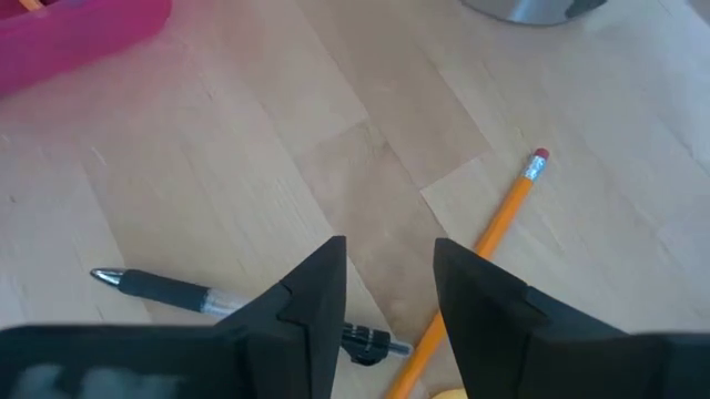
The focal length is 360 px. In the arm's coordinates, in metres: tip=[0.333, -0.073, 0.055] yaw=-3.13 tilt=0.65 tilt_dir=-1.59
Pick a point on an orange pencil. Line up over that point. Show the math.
Orange pencil: at (505, 222)
Where the gripper would land: (372, 276)
Offset right in the picture ≈ 0.065 m
Offset up in the picture ≈ 0.026 m
Picture right, in the arm's axes = (cos(yaw), sin(yaw)) = (cos(-3.13), sin(-3.13)) = (-1.000, -0.012)
Picture up, in the arm's axes = (-sin(yaw), cos(yaw)) = (0.012, -1.000)
Move = offset right * picture right + offset up * picture up = 0.065 * (-1.000, -0.012) + 0.026 * (0.012, -1.000) = (-0.065, -0.027) m
Goal = tip + move = (0.333, -0.073) + (-0.065, -0.027) = (0.268, -0.100) m
Length of the move = sqrt((-0.065)^2 + (-0.027)^2) = 0.070 m
Lined up already (within 0.02 m)? 0.070 >= 0.02, so no
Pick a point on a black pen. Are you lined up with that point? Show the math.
Black pen: at (211, 298)
Where the gripper would land: (372, 276)
Offset right in the picture ≈ -0.072 m
Offset up in the picture ≈ -0.011 m
Picture right, in the arm's axes = (cos(yaw), sin(yaw)) = (cos(-3.13), sin(-3.13)) = (-1.000, -0.012)
Picture up, in the arm's axes = (-sin(yaw), cos(yaw)) = (0.012, -1.000)
Move = offset right * picture right + offset up * picture up = -0.072 * (-1.000, -0.012) + (-0.011) * (0.012, -1.000) = (0.072, 0.012) m
Goal = tip + move = (0.333, -0.073) + (0.072, 0.012) = (0.405, -0.061) m
Length of the move = sqrt(0.072^2 + 0.012^2) = 0.073 m
Lined up (within 0.02 m)? 0.073 >= 0.02, so no
